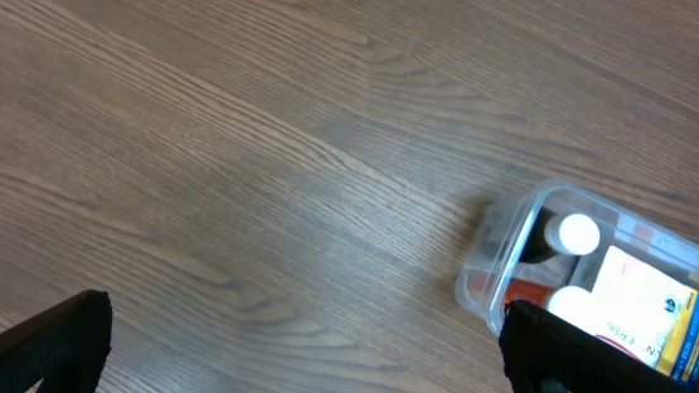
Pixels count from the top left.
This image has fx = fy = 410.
(1) Left or right of the claw is the container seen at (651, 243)?
Solution: Confirmed: right.
(2) How far forward, along the gripper's axis, is the container from the tips of the jaws?
Solution: Roughly 20.7 cm ahead of the tips.
